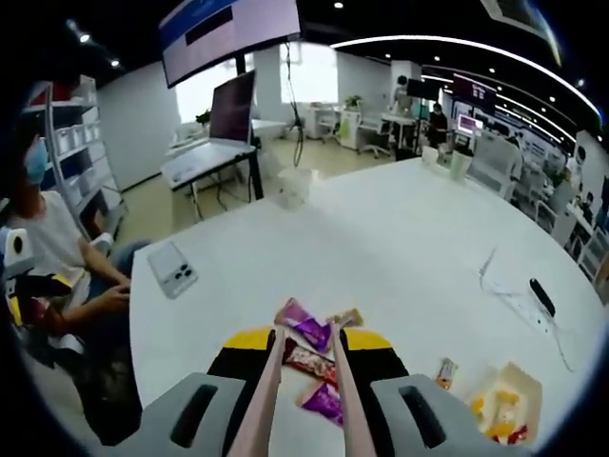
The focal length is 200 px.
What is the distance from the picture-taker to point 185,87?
2.589 meters

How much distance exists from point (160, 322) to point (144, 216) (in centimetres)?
274.5

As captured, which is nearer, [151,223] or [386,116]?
[151,223]

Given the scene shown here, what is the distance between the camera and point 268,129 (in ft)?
5.727

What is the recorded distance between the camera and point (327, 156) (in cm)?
325.3

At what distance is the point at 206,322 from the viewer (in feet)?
0.799

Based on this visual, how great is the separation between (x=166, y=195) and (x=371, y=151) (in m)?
3.653

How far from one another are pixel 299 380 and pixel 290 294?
0.126 meters

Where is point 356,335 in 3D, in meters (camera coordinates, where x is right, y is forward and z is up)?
(0.025, 0.094, -0.052)

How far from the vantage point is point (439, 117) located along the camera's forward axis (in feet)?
8.897

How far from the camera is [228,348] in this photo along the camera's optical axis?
2.97 inches

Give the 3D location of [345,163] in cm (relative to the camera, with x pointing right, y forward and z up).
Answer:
(59.6, 298.1, 113.3)

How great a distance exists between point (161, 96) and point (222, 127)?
3.930 m

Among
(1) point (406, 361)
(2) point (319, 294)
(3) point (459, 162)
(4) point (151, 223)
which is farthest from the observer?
(4) point (151, 223)

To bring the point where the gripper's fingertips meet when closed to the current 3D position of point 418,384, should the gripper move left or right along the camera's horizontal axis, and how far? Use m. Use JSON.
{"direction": "right", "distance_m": 0.028}

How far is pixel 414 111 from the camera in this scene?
285.6 centimetres

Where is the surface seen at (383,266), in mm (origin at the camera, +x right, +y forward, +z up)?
(126, 319, -51)

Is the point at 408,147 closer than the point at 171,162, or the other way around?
the point at 171,162

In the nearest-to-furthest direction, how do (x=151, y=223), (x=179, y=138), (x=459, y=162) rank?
(x=459, y=162), (x=179, y=138), (x=151, y=223)

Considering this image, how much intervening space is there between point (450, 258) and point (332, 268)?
23.8 cm

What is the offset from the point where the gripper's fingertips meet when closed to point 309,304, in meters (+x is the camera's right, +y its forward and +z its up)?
(-0.009, 0.142, -0.040)

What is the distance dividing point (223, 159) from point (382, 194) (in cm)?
44.2

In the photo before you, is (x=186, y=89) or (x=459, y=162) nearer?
(x=459, y=162)

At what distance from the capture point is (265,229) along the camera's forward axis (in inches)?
15.98

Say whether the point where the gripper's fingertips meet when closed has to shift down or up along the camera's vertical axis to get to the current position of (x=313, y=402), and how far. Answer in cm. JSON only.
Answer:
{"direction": "down", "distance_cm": 11.8}

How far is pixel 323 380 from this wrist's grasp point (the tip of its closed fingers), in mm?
117

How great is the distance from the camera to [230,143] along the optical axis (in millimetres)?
570
